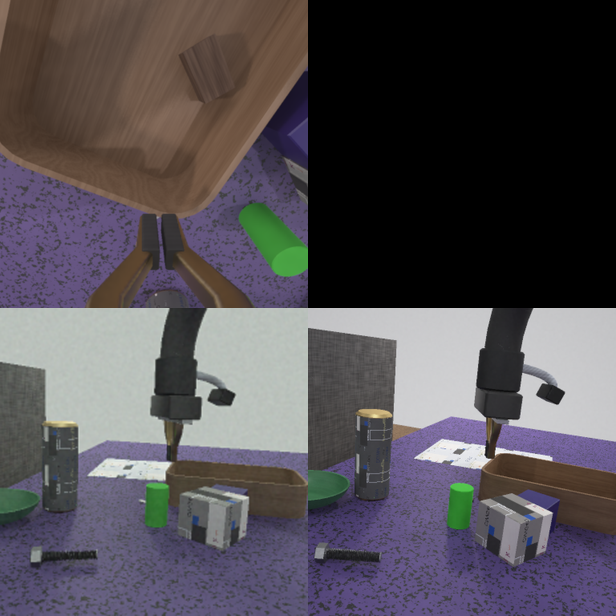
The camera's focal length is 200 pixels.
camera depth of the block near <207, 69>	140mm
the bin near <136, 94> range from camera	158mm
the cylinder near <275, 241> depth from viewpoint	168mm
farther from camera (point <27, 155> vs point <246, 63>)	point <246, 63>
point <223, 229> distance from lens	220mm
